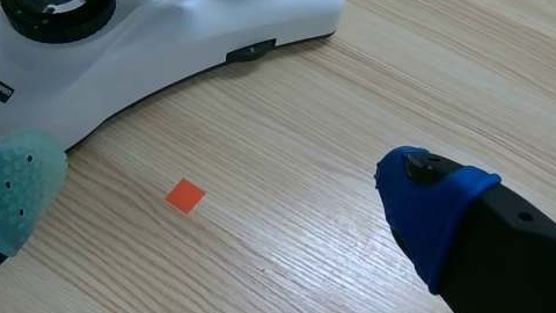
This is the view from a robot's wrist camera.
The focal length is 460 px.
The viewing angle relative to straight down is 30°.
